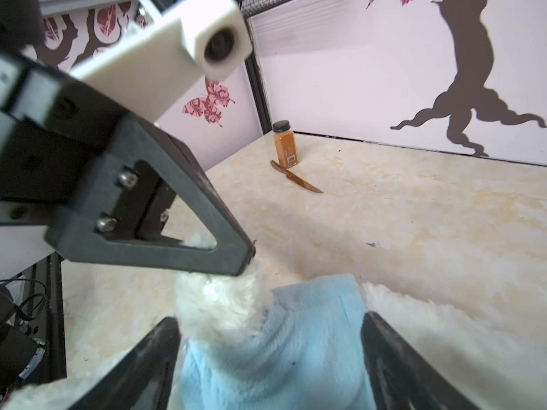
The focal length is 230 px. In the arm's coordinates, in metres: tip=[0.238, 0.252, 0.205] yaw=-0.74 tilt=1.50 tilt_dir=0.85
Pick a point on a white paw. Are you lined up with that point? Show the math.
White paw: pixel (221, 304)
Going straight down, the gripper lands: below the picture
Gap right in the picture ≈ -0.020 m
Gap up in the picture ≈ 0.010 m
Picture right, in the arm's axes = (cos(yaw), sin(yaw)) = (cos(-0.74), sin(-0.74)) = (0.738, -0.674)
Picture up, in the arm's axes = (-sin(yaw), cos(yaw)) = (0.674, 0.738)
Move = gap right · picture right + gap up · picture up = -0.020 · (0.738, -0.674) + 0.010 · (0.674, 0.738) = (-0.008, 0.021) m
Target = tip + move = (0.238, 0.252) + (-0.008, 0.021) = (0.230, 0.273) m
Distance to move = √((-0.008)² + 0.021²) = 0.022 m
Lined up (within 0.02 m)? 0.022 ≥ 0.02, so no
